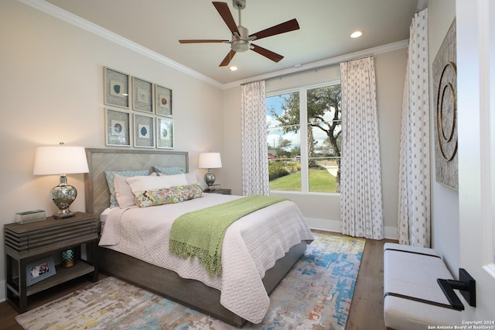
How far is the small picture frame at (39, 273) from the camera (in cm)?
220.3
